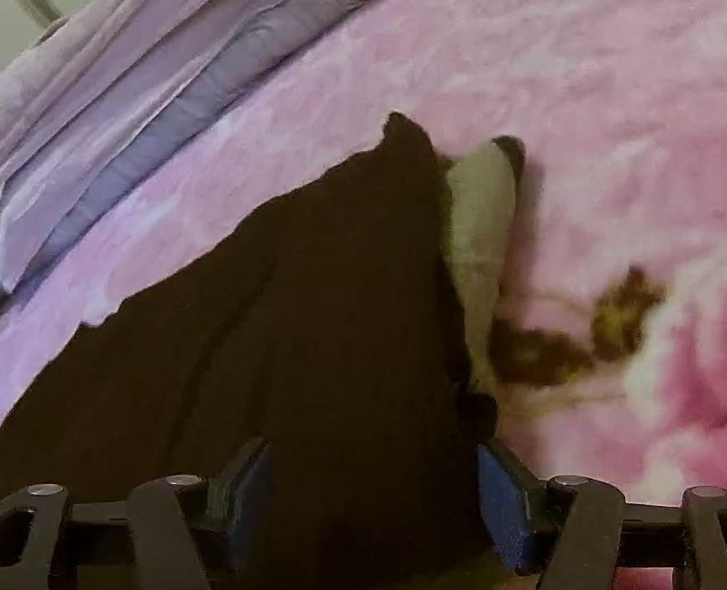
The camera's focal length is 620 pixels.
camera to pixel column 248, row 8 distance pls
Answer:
It's about 65.8 cm away.
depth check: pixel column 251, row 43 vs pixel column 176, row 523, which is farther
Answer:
Pixel column 251, row 43 is further.
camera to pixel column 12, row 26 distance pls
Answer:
Maybe 163.6 cm.
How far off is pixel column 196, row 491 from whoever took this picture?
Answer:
I'd estimate 9.4 cm.
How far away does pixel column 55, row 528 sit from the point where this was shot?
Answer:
I'd estimate 7.4 cm.
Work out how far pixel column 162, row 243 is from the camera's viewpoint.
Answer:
47.7 cm, roughly.
